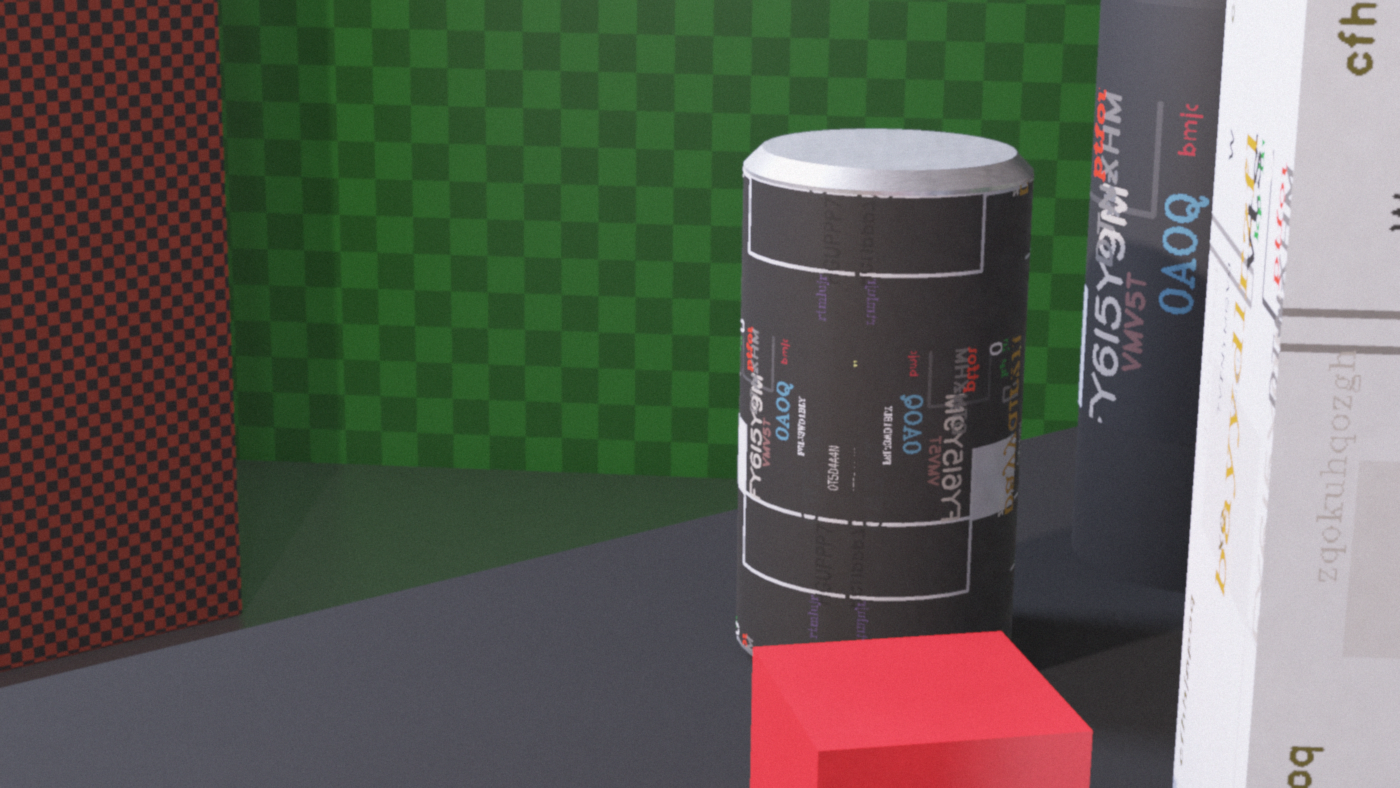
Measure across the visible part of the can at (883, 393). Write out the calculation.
True size ≈ 6.4 cm
Opposite edges: (740, 391), (1022, 395)
Size in pixels = √((1022 - 740)² + (395 - 391)²) = 282 px
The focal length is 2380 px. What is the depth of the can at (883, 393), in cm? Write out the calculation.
Depth = focal length × true size / size in pixels = 2380 × 6.4 / 282 = 54.0 cm
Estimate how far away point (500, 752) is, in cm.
51.2
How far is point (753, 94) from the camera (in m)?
3.688
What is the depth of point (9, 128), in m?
2.862
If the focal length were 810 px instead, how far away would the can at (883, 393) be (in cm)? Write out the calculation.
Depth = focal length × true size / size in pixels = 810 × 6.4 / 282 = 18.4 cm
